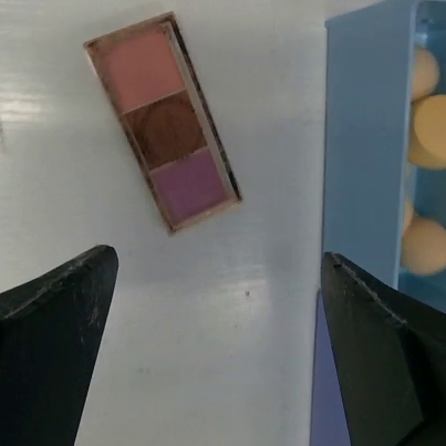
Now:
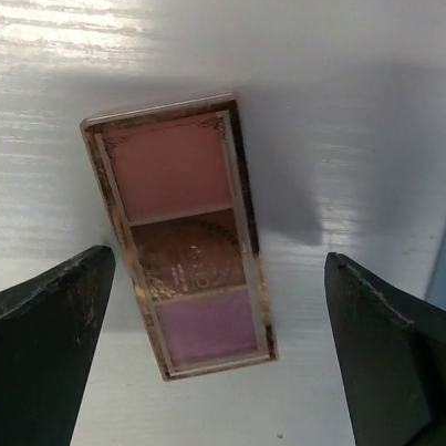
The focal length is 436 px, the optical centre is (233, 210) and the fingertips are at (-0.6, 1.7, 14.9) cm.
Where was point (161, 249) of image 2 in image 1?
[148, 125]
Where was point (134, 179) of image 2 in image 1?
[123, 76]
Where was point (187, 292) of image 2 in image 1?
[171, 158]
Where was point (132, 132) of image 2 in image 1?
[115, 43]
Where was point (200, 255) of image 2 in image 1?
[174, 125]
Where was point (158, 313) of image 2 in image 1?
[155, 179]
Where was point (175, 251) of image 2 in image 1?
[157, 125]
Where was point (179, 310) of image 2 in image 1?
[169, 174]
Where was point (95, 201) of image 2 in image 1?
[98, 99]
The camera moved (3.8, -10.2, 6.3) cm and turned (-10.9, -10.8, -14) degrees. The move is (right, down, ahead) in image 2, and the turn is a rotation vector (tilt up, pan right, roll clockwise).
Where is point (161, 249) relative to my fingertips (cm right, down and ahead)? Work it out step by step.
In image 1: (148, 125)
Lens distortion: small
With the camera's turn undone = (148, 125) rotated by (10.9, 10.8, 14) degrees = (263, 28)
Disparity in y = 28 − 249 = -221 px
Pixels from centre = 28 − 210 = -182 px
Depth = (focal length × move down − pixels from centre × move ahead) ÷ disparity = (436 × (-10.2) − (-182) × 6.3) ÷ (-221) = (-4447.2 − (-1146.6)) ÷ (-221) = -3300.6 ÷ (-221) = 14.9 cm
Right of the camera = (x − centre x) × depth ÷ focal length = (161 − 233) × 14.9 ÷ 436 = -2.5 cm
Down from the camera = (y − centre y) × depth ÷ focal length = (249 − 210) × 14.9 ÷ 436 = 1.3 cm
From the fingertips = (right, down, depth) − fingertips = (-2.5, 1.3, 14.9) − (-0.6, 1.7, 14.9) = (-1.9, -0.4, 0.0) cm
Is that point where the fingertips would close? yes
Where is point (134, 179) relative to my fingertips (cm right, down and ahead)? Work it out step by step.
In image 1: (123, 76)
Lens distortion: small
With the camera's turn undone = (123, 76) rotated by (10.9, 10.8, 14) degrees = (249, -31)
Disparity in y = -31 − 179 = -210 px
Pixels from centre = -31 − 210 = -241 px
Depth = (focal length × move down − pixels from centre × move ahead) ÷ disparity = (436 × (-10.2) − (-241) × 6.3) ÷ (-210) = (-4447.2 − (-1518.3)) ÷ (-210) = -2928.9 ÷ (-210) = 13.9 cm
Right of the camera = (x − centre x) × depth ÷ focal length = (134 − 233) × 13.9 ÷ 436 = -3.2 cm
Down from the camera = (y − centre y) × depth ÷ focal length = (179 − 210) × 13.9 ÷ 436 = -1.0 cm
From the fingertips = (right, down, depth) − fingertips = (-3.2, -1.0, 13.9) − (-0.6, 1.7, 14.9) = (-2.6, -2.7, -1.0) cm
Is that point where the fingertips would close? no
